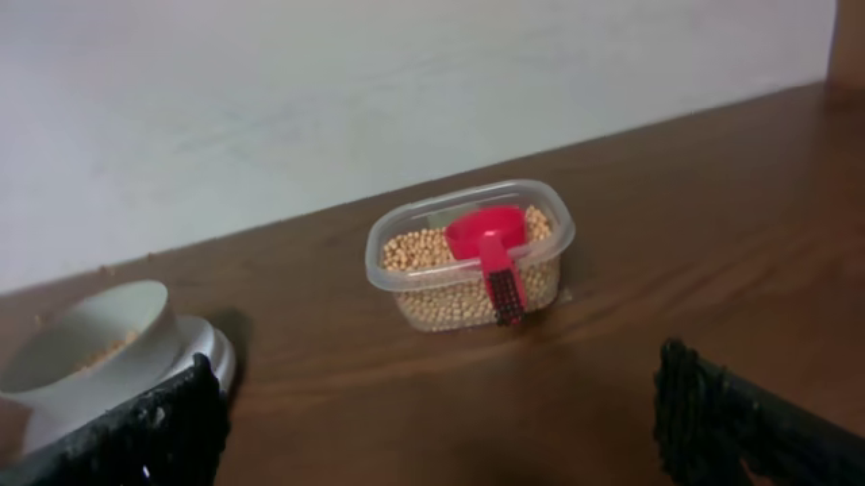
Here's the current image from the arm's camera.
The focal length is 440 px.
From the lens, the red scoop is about 0.333 m away.
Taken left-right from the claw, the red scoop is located 0.044 m right.
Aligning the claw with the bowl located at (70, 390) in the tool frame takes 0.231 m left and 0.133 m down.
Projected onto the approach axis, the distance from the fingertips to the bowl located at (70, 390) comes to 0.141 m.
